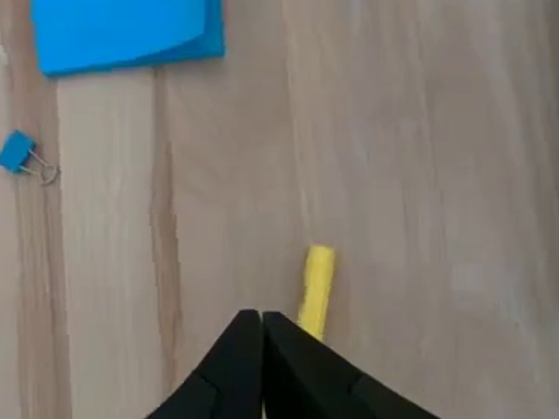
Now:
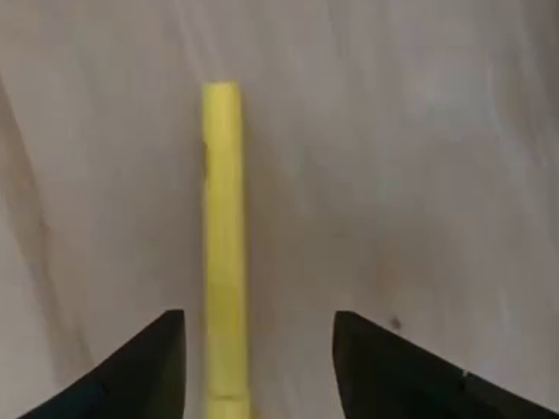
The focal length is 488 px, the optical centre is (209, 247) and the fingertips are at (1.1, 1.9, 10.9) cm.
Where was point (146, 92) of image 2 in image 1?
[271, 246]
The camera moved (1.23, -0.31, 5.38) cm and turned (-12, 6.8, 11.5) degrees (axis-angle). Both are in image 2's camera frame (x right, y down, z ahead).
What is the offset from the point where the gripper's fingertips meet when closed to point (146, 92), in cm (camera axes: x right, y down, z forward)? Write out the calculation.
In image 1: (271, 246)
Lens distortion: small
Without the rotation = (271, 246) rotated by (12, -6.8, -11.5) degrees = (202, 136)
Shift in x = 202 − 146 = 56 px
Pixels from centre = 202 − 209 = -7 px
Depth = (focal length × move right − pixels from centre × move ahead) ÷ shift = (488 × 1.23 − (-7) × 5.38) ÷ 56 = (600.24 − (-37.66)) ÷ 56 = 637.9 ÷ 56 = 11.4 cm
Right of the camera = (x − centre x) × depth ÷ focal length = (146 − 209) × 11.4 ÷ 488 = -1.5 cm
Down from the camera = (y − centre y) × depth ÷ focal length = (92 − 247) × 11.4 ÷ 488 = -3.6 cm
From the fingertips = (right, down, depth) − fingertips = (-1.5, -3.6, 11.4) − (1.1, 1.9, 10.9) = (-2.6, -5.5, 0.5) cm
Would the fingertips close on that exact spot? no
